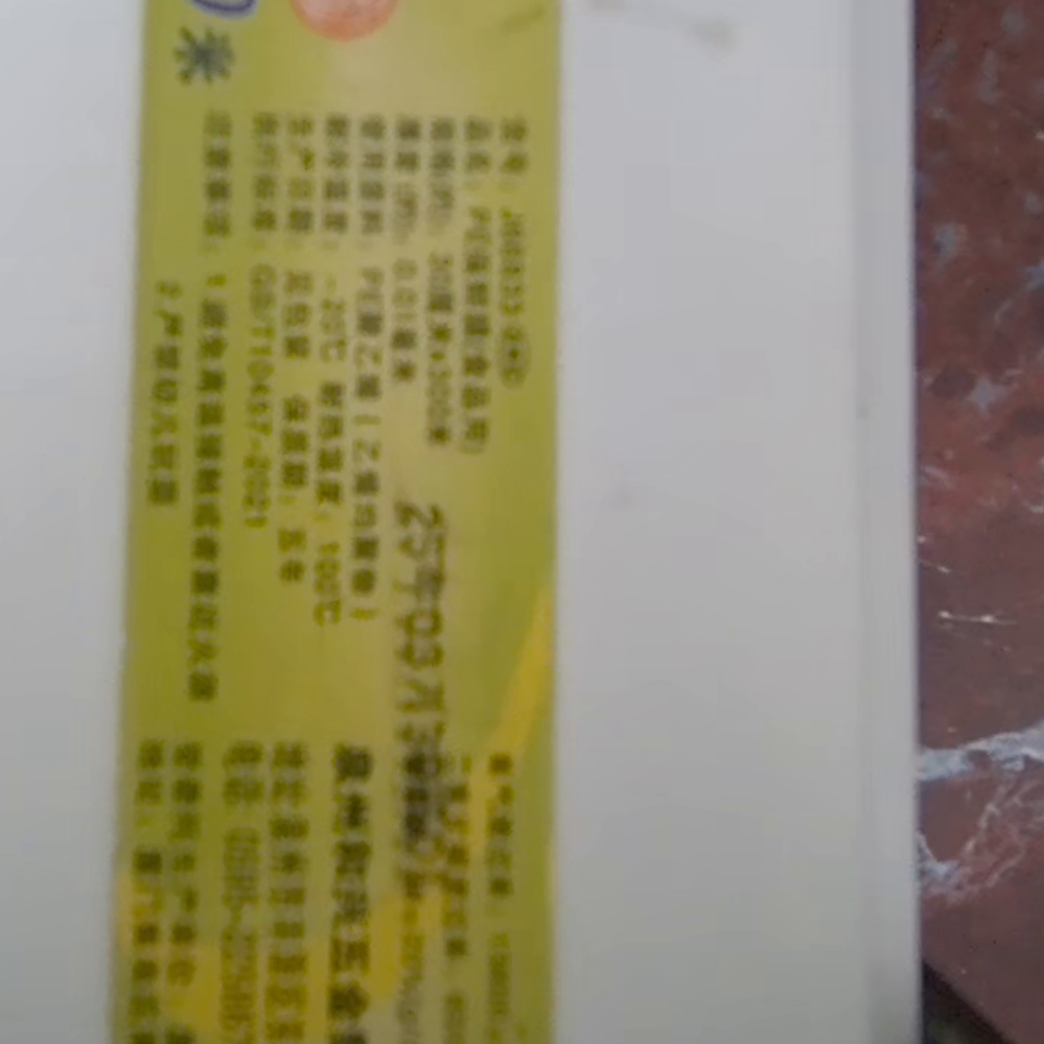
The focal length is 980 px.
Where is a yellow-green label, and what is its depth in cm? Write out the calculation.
Location: (339, 777)
Endpoints: (135, 429), (552, 432)
Span in pixels = √((552 − 135)² + (432 − 429)²) = 417 px
Physical span ≈ 2.9 cm
Distance from the camera = focal length × physical span ÷ span in pixels = 980 × 2.9 ÷ 417 = 6.8 cm
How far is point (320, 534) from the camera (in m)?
0.067
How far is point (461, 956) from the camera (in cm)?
6.7
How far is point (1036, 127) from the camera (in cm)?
14.7
